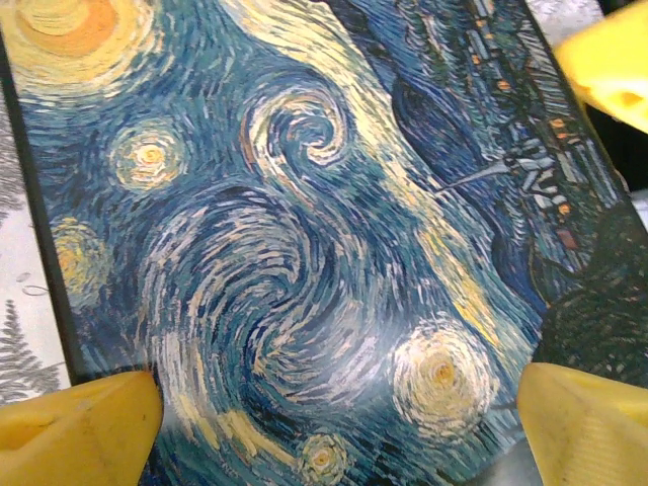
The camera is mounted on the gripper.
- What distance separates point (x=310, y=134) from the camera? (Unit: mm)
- about 115 mm
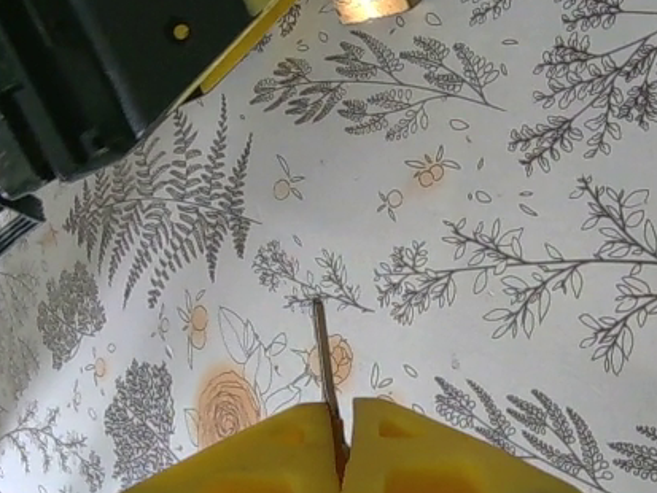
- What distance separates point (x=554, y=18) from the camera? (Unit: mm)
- about 165 mm
